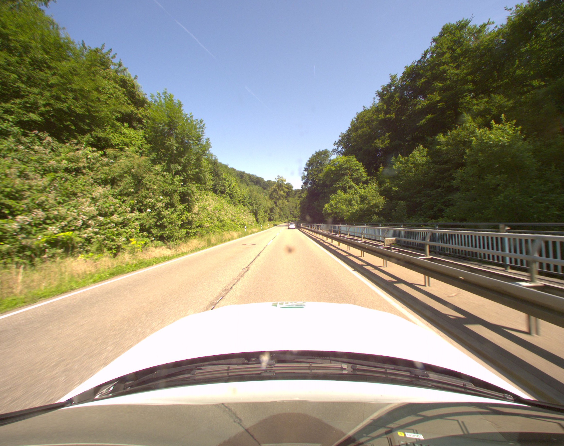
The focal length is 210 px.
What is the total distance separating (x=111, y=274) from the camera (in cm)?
638

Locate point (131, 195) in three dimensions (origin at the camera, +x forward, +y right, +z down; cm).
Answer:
(1073, -782, -131)

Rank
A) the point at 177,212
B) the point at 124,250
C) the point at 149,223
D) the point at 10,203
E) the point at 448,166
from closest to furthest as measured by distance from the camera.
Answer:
the point at 10,203 < the point at 124,250 < the point at 149,223 < the point at 177,212 < the point at 448,166

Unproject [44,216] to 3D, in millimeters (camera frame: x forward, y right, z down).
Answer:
(6310, -7230, -159)

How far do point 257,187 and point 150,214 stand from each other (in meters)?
35.7

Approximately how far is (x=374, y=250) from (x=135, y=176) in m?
11.2

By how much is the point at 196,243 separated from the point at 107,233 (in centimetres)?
540

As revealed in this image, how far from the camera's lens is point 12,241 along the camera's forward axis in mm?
5802

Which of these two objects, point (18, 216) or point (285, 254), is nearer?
point (18, 216)

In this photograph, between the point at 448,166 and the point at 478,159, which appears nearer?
the point at 478,159

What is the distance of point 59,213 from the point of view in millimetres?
6749

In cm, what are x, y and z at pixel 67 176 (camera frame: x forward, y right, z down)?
(848, -880, -178)

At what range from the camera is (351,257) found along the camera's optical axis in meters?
8.47

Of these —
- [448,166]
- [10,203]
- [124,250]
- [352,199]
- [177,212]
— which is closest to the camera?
[10,203]

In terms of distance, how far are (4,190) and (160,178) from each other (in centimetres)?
534

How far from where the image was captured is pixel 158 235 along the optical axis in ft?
35.4

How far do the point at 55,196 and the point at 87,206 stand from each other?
907mm

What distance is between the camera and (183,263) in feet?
27.6

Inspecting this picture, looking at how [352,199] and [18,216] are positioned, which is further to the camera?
[352,199]

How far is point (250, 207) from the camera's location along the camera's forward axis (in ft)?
136

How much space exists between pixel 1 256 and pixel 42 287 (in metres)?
1.94

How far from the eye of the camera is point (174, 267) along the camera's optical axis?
301 inches

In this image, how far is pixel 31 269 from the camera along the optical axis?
5344 mm
